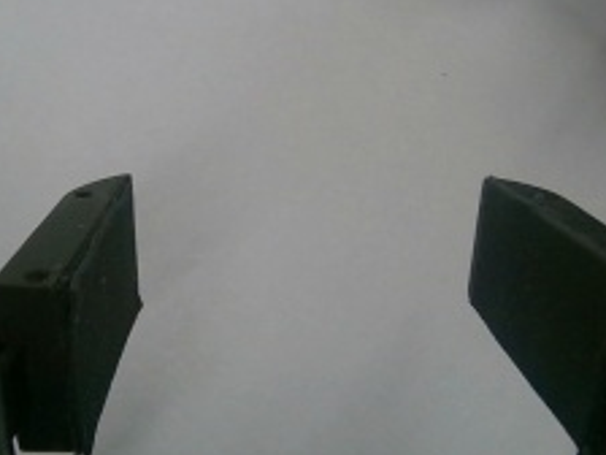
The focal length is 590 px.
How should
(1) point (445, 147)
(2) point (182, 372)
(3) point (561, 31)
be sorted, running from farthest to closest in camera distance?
(3) point (561, 31), (1) point (445, 147), (2) point (182, 372)

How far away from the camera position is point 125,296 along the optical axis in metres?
0.094

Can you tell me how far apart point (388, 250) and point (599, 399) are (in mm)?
129

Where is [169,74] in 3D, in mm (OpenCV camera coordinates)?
(-46, -52, 196)

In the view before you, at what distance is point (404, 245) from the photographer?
8.32 inches

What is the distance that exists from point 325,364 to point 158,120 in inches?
3.68

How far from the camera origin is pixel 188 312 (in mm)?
166

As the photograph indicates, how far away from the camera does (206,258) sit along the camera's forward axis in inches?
6.91

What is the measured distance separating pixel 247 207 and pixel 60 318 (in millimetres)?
124

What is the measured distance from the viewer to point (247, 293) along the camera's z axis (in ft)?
0.581

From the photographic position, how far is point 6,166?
0.159 meters

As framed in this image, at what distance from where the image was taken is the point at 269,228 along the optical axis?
0.189 meters

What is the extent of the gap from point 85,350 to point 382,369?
0.129 m

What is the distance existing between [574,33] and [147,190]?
0.837 feet

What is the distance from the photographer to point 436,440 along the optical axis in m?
0.186

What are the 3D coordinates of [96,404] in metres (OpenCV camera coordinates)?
(-0.028, 0.024, 0.078)

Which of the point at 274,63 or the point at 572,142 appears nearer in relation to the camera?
the point at 274,63

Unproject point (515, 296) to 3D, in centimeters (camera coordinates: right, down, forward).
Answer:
(3.4, 1.1, 9.8)

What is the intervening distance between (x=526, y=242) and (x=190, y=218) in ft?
0.355

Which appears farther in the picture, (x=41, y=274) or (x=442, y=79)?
(x=442, y=79)

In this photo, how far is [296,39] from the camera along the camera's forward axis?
0.230 m

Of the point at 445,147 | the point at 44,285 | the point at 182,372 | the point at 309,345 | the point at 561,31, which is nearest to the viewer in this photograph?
the point at 44,285

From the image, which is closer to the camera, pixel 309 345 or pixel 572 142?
pixel 309 345
